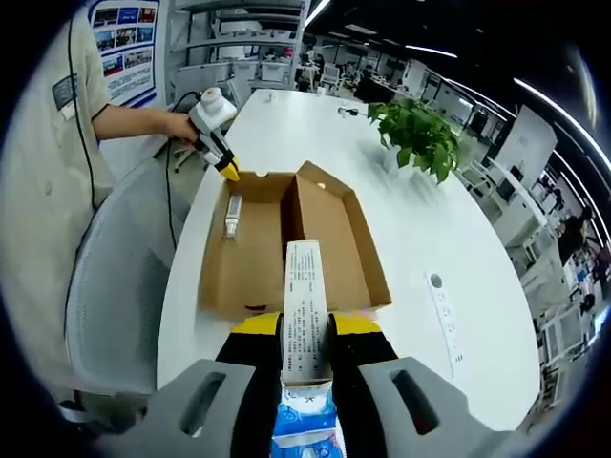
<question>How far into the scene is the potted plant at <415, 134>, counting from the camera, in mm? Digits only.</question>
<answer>509</answer>
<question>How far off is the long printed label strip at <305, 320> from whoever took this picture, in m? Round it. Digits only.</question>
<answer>0.11</answer>
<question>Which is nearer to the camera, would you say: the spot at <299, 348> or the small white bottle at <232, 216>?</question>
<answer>spot at <299, 348></answer>
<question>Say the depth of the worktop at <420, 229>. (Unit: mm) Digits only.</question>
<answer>526</answer>
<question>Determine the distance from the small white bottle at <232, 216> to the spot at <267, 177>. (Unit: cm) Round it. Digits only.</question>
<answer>11</answer>
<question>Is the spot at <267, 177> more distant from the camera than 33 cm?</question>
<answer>Yes.</answer>
